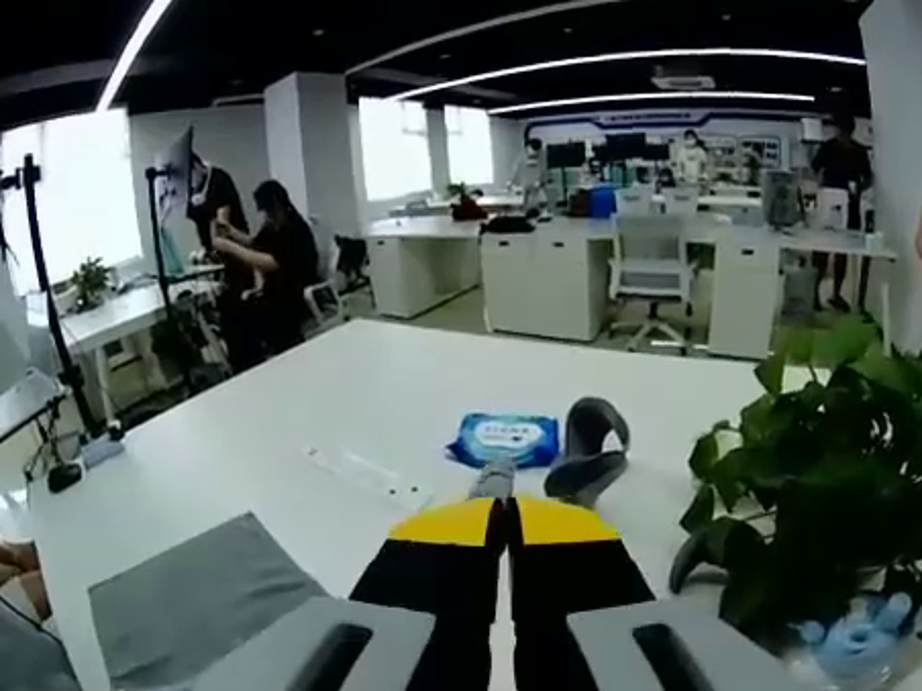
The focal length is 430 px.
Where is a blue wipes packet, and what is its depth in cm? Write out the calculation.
Location: (490, 439)
Edges: (456, 438), (558, 442)
Size in the image = sqrt((558 - 456)^2 + (442 - 438)^2) = 102 px
True size ≈ 16.3 cm
Depth = focal length * true size / size in the image = 430 * 16.3 / 102 = 68.7 cm
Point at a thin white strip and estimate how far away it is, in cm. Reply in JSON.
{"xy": [702, 51], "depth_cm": 387.8}
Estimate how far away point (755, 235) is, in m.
2.31
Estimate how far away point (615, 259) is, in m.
2.62
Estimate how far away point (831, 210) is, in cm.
243.5
